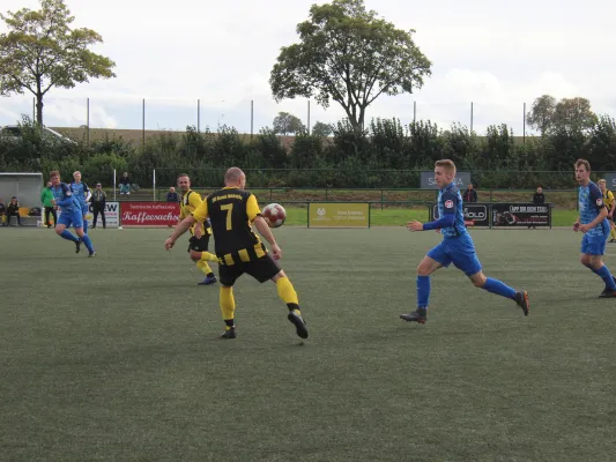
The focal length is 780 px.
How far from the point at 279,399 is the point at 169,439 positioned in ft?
3.69

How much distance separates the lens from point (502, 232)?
31.2m

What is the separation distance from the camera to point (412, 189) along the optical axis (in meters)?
46.2

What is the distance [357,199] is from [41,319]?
37.7 m

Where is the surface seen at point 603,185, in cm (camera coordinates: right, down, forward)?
(787, -121, 2084)

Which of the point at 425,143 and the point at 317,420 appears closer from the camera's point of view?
the point at 317,420

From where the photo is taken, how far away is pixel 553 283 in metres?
13.0

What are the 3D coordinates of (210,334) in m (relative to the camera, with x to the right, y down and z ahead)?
(-1.02, 1.09, 8.20)

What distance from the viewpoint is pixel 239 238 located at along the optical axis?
7635 mm

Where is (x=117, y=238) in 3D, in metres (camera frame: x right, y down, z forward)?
(-6.42, 0.25, 26.22)

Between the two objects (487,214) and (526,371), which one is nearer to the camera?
(526,371)

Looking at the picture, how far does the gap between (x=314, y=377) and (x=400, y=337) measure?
6.58 ft

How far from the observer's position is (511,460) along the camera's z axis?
4316mm

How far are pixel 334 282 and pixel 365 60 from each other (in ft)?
173

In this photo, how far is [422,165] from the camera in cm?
5715

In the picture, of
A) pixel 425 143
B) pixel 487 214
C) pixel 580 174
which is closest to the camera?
pixel 580 174

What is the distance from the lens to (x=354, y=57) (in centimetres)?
6357

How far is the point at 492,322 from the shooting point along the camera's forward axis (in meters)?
8.99

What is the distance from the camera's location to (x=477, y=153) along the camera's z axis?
57.5m

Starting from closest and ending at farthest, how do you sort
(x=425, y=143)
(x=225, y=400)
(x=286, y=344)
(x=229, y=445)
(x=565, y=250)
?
(x=229, y=445), (x=225, y=400), (x=286, y=344), (x=565, y=250), (x=425, y=143)

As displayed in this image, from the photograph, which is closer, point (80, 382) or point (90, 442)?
point (90, 442)

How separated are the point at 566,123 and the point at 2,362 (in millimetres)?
63836

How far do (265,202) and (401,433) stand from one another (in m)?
38.8
